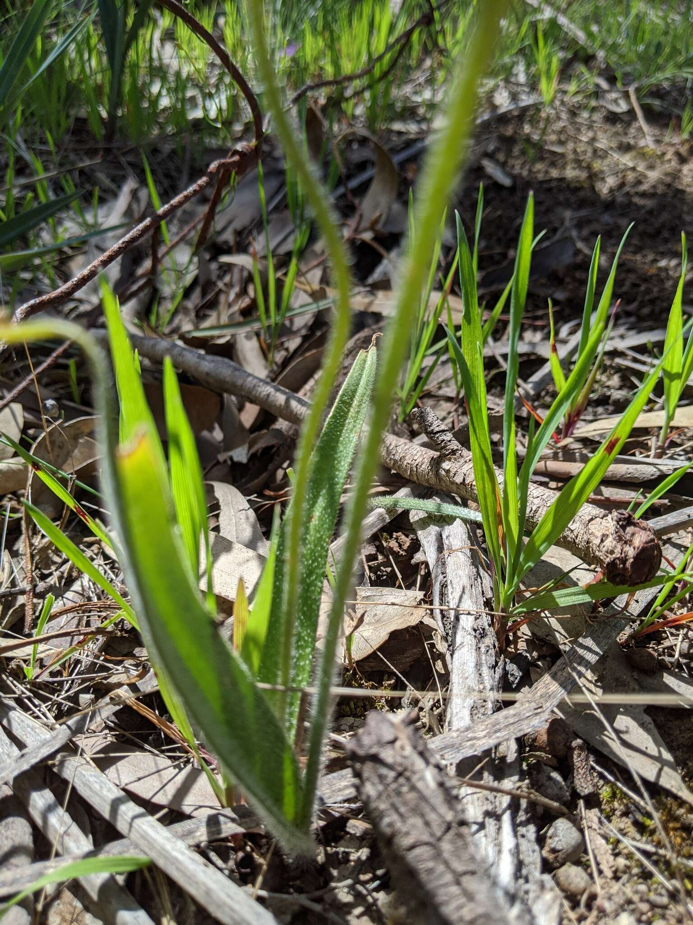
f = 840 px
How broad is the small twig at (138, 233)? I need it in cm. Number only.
0.5
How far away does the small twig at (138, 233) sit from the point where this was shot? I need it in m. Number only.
0.350
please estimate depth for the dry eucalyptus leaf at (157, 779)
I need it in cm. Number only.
26.0
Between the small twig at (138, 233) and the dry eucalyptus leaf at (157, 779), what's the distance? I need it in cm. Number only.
21.6
